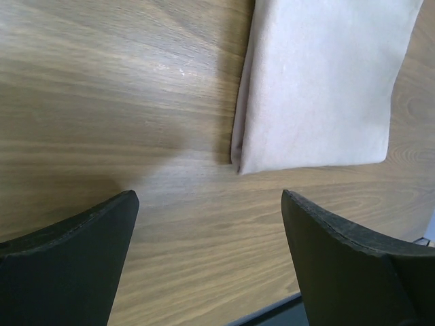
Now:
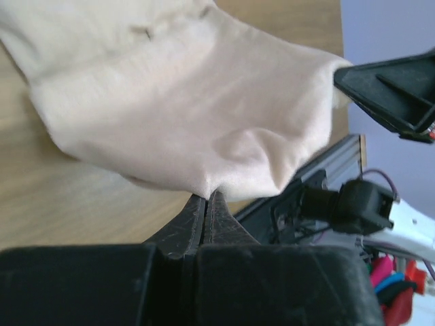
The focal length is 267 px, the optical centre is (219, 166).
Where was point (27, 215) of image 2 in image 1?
[209, 220]
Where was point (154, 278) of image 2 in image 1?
on the gripper
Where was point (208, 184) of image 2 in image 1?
moved
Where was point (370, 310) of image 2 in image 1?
on the gripper
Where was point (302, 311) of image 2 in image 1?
on the gripper
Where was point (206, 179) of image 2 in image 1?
moved
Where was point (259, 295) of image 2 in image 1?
on the gripper
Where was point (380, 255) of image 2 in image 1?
out of view
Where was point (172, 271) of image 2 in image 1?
on the gripper
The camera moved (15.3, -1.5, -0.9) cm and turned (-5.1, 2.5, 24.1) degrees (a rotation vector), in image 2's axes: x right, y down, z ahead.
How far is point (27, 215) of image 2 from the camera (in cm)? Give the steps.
In image 1: (209, 220)
Lens distortion: small
Corrected for the turn = (209, 220) rotated by (5.1, -2.5, -24.1) degrees = (216, 198)
Shift in x = 216 − 27 = 189 px
Pixels from centre = 216 − 219 = -3 px
Depth = (focal length × move right − pixels from centre × move ahead) / shift = (267 × 15.3 − (-3) × (-0.9)) / 189 = (4085.1 − 2.7) / 189 = 4082.4 / 189 = 21.6 cm
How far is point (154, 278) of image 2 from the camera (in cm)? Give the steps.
In image 1: it moves with the camera, so can't triangulate
Depth ≈ 4.1 cm
